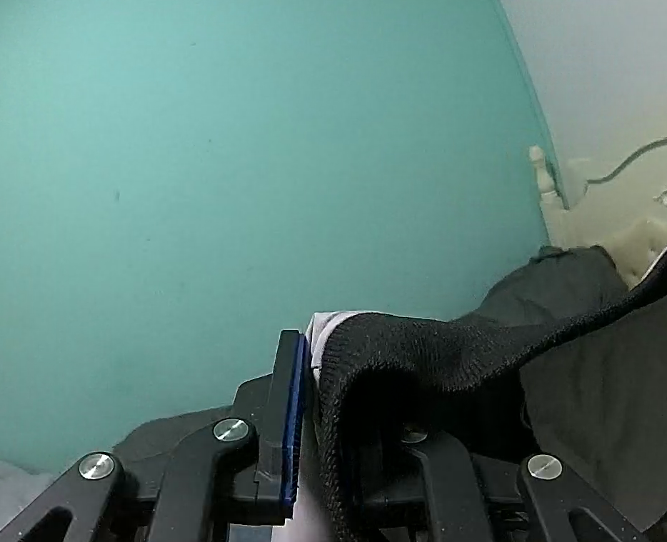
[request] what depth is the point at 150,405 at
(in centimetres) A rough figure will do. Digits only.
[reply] 139
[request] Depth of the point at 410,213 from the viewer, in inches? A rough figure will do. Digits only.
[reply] 56
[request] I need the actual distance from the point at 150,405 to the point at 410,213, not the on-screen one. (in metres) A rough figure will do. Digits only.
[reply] 1.11
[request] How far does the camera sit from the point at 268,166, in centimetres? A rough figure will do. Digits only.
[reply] 131
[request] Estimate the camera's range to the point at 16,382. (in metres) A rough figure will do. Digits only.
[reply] 1.29
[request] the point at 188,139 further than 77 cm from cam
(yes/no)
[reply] Yes.
